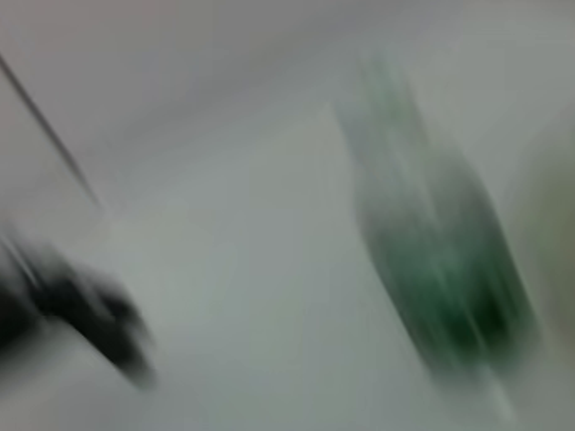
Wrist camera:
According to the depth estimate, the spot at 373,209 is 679mm from the camera.
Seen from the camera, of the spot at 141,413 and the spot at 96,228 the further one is the spot at 96,228.
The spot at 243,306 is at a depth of 644mm.
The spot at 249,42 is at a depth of 908mm.
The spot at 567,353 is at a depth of 480mm.
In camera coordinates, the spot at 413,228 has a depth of 441mm.
